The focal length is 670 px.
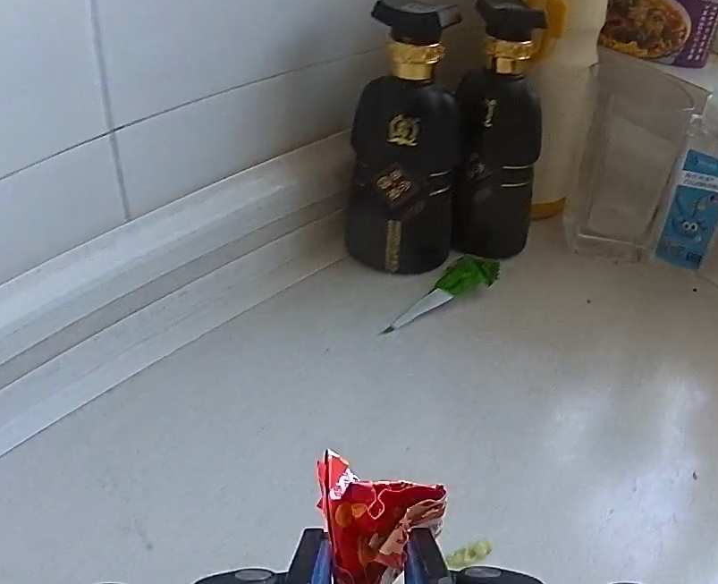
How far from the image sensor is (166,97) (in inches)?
11.38

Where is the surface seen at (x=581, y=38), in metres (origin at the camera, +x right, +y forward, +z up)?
(0.128, 0.354, 0.152)

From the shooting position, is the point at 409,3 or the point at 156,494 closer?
the point at 156,494

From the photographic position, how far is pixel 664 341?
1.136 ft

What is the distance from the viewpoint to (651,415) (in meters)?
0.301

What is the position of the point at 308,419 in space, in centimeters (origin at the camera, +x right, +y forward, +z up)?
(-2.3, 29.3, -5.7)

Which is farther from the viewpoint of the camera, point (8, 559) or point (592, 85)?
point (592, 85)

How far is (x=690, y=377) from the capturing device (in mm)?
324

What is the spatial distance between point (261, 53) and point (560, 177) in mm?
203

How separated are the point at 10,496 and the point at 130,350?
9.6 cm

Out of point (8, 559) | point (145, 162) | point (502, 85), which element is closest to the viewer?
point (8, 559)

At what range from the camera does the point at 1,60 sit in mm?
222

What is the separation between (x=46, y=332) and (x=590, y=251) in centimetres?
31.7

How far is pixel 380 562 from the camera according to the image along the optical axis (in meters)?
0.131

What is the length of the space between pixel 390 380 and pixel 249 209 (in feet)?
0.377

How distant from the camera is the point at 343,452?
0.278 metres

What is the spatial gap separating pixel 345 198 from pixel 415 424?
0.154 metres

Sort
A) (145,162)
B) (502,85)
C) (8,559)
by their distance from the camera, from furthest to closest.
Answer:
(502,85) > (145,162) > (8,559)

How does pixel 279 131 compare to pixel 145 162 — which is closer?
pixel 145 162

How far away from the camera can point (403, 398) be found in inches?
11.99

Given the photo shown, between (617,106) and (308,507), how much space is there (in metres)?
0.328

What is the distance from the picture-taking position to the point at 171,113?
0.966ft

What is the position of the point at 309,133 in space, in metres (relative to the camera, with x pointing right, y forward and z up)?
(-0.027, 0.365, 0.089)
